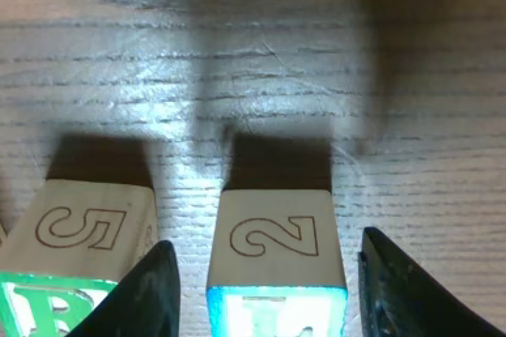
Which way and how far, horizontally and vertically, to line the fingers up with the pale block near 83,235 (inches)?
1.6in left and 0.2in up

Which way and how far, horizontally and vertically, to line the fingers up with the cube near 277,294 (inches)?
0.2in right and 0.0in down

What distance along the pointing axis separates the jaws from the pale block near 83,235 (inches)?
0.2in

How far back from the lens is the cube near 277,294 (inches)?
3.5in

